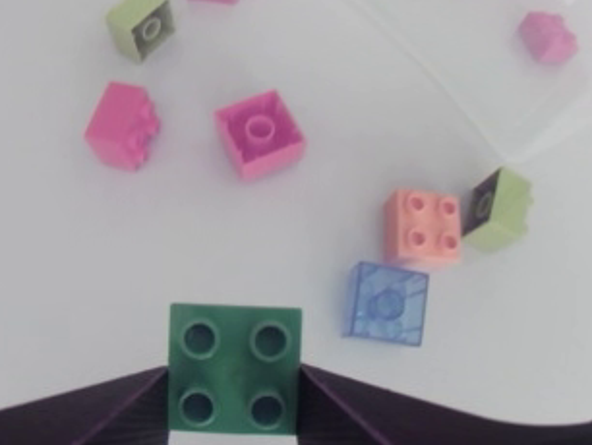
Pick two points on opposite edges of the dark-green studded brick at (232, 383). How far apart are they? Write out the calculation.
Physical span ≈ 2.9 cm
Opposite edges: (231, 431), (236, 306)
Span in pixels = √((236 - 231)² + (431 - 306)²) = 125 px
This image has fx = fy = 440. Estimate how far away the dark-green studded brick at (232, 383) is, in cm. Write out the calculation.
Distance = focal length × physical span / span in pixels = 440 × 2.9 / 125 = 10.2 cm
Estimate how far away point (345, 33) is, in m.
0.228
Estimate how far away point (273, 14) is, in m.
0.232
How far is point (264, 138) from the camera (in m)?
0.190
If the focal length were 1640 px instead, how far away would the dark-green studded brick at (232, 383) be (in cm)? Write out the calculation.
Distance = focal length × physical span / span in pixels = 1640 × 2.9 / 125 = 38.0 cm
